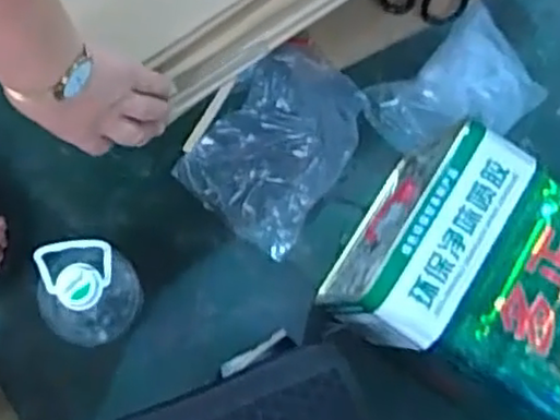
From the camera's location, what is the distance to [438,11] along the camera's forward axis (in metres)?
0.925

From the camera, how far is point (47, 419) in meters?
0.922

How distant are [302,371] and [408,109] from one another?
38.9cm

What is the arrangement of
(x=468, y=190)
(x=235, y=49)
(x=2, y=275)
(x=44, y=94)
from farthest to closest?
(x=2, y=275)
(x=468, y=190)
(x=235, y=49)
(x=44, y=94)

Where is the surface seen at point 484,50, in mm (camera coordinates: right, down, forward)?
(269, -216, 1006)

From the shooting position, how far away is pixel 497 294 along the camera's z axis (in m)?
0.771

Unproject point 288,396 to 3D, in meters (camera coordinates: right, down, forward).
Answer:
(0.005, 0.176, 0.746)

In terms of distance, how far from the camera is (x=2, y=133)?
0.974 metres

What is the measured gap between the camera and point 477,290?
30.39 inches

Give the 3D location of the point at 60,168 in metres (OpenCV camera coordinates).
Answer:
(-0.302, -0.056, 0.980)

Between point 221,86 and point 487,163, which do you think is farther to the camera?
point 487,163

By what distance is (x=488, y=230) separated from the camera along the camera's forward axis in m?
0.783

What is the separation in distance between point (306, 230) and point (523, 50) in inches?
16.09

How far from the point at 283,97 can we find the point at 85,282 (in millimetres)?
431

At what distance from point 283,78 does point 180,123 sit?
0.505 ft

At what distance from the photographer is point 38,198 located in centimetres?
97.5

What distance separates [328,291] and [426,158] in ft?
0.720

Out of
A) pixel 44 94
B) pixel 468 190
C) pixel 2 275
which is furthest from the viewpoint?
pixel 2 275

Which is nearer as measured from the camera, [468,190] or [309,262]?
[468,190]

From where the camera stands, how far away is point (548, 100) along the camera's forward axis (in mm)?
1054

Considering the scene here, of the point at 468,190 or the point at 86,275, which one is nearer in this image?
the point at 86,275

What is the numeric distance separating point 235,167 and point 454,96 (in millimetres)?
304

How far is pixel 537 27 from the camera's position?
1090mm
